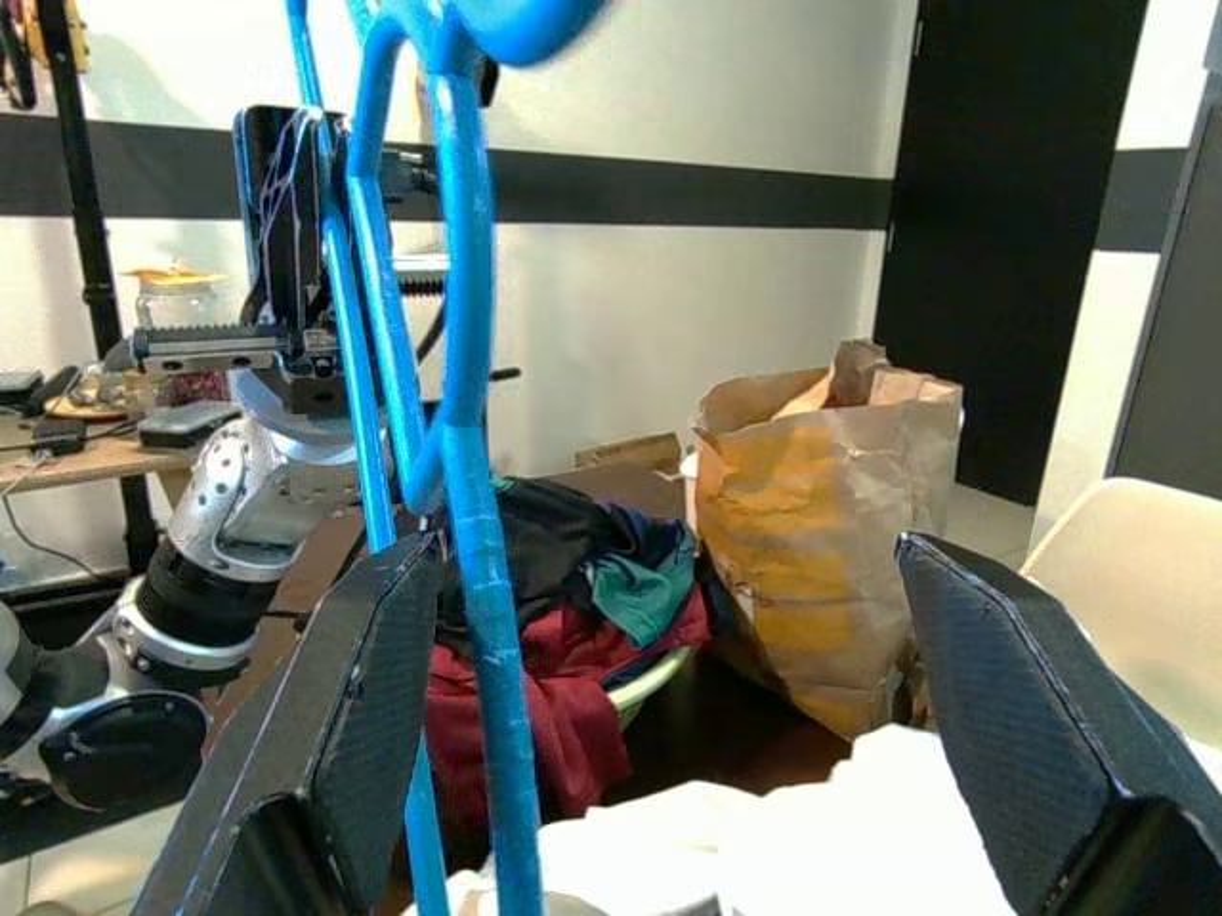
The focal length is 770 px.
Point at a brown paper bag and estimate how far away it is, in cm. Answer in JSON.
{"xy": [808, 495], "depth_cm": 54.0}
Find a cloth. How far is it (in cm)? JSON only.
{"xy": [575, 649], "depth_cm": 53.2}
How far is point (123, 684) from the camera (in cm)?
33.8
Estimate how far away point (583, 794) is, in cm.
48.5
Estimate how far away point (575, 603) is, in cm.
54.6
